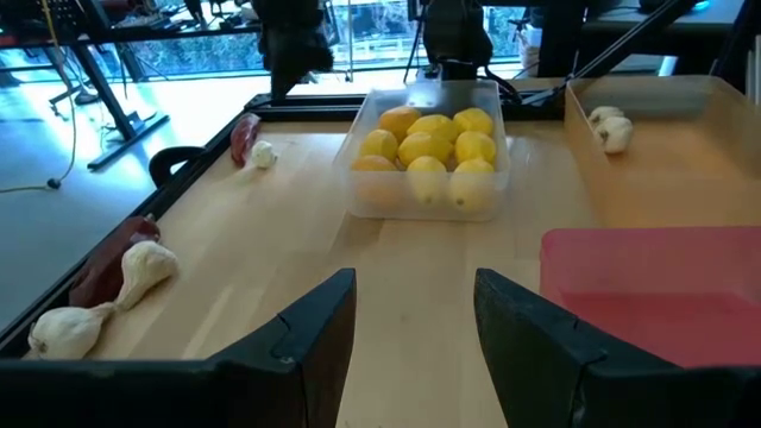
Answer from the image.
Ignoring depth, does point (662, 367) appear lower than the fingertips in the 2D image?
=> Yes
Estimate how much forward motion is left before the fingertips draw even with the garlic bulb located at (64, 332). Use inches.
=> 6.4
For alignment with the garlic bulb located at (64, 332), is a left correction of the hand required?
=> Yes
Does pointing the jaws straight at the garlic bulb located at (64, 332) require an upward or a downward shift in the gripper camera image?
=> down
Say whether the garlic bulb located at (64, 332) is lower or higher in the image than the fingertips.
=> Lower
